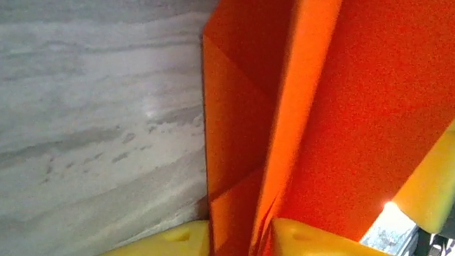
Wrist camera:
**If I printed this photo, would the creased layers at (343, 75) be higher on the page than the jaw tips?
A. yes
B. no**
A. yes

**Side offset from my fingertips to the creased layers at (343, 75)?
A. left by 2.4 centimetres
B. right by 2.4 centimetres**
B. right by 2.4 centimetres

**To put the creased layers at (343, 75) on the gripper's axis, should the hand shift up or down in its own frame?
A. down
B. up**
B. up

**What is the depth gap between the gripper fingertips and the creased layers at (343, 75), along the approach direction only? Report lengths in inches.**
0.3 inches

